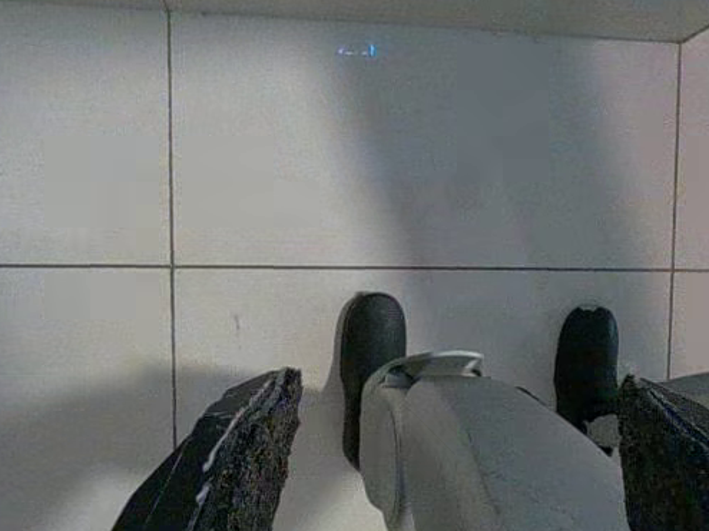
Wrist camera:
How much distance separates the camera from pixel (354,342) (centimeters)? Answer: 60.7
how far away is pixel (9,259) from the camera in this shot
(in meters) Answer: 0.598
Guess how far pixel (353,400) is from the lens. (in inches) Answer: 24.1
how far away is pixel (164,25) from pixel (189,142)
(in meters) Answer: 0.123
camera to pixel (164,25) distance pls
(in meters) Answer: 0.620
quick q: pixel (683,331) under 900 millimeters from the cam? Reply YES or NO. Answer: YES
